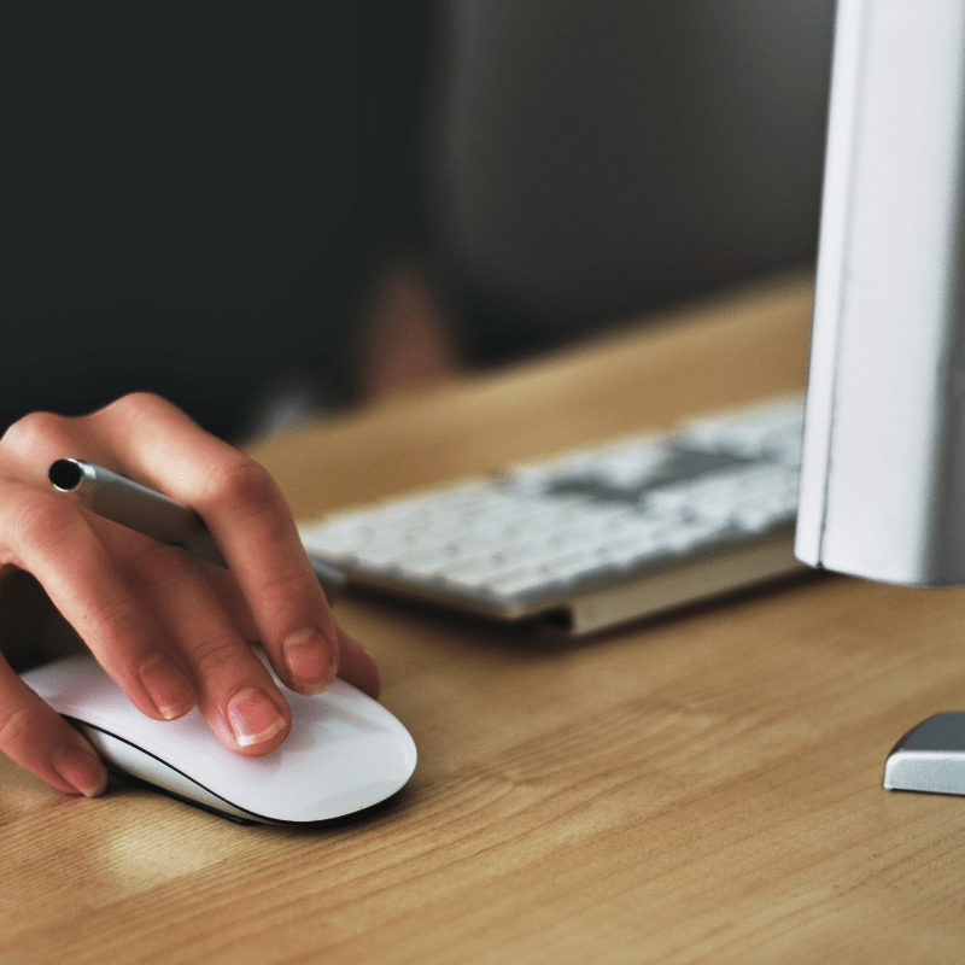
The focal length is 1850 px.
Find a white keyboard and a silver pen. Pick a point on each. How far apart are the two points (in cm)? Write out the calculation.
White keyboard: at (592, 526), depth ≈ 61.2 cm
Silver pen: at (156, 515), depth ≈ 46.1 cm
Gap across the image ≈ 11.8 cm
Depth gap = 61.2 − 46.1 = 15.1 cm
Straight-line distance = √(gap across the image² + depth gap²) = √(11.8² + 15.1²) = 19.2 cm
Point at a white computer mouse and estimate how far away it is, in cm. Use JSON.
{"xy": [233, 783], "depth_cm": 44.0}
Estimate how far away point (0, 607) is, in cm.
49.8
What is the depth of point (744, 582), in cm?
59.3
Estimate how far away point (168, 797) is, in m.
0.464
